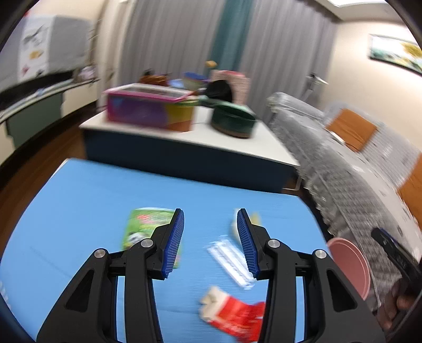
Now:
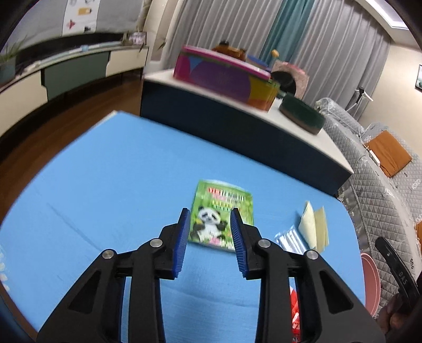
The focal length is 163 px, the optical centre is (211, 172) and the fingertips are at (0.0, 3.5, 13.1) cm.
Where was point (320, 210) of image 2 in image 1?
[254, 214]
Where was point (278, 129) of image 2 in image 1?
[199, 147]
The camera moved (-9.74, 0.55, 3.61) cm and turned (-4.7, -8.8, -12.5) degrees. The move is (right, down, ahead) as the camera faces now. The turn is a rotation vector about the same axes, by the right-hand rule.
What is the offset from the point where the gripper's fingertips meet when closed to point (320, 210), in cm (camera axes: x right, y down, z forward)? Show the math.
Same point in image 1: (254, 214)
Lens distortion: too large to triangulate
Depth: about 24.7 cm
Right of the camera: about 20.3 cm
Down from the camera: about 7.1 cm
From the fingertips = (right, down, depth) - fingertips = (20.3, 7.1, 24.7) - (0.0, 3.5, 13.1) = (20.3, 3.6, 11.6) cm
If I closed now, would that point be between the fingertips? no
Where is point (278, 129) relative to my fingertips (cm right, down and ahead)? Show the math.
Same point in image 1: (199, 147)
Lens distortion: too large to triangulate
Depth: about 31.3 cm
Right of the camera: about 14.1 cm
Down from the camera: about -8.8 cm
From the fingertips = (right, down, depth) - fingertips = (14.1, -8.8, 31.3) - (0.0, 3.5, 13.1) = (14.1, -12.3, 18.2) cm
If I closed now, would that point be between the fingertips? no
